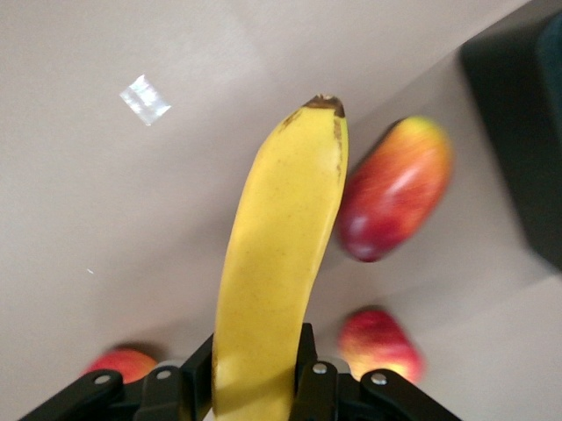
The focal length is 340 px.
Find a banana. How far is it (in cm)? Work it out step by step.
Position in the image: (291, 195)
Endpoints: (227, 247), (318, 268)
Size in the image = sqrt((318 - 227)**2 + (268 - 247)**2) = 93 px
Physical size ~ 3.3 cm
Depth = focal length * physical size / size in the image = 340 * 3.3 / 93 = 12.1 cm
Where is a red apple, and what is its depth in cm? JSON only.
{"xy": [132, 363], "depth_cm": 31.0}
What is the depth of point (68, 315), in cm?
32.0
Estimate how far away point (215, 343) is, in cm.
12.2
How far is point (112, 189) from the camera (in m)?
0.28
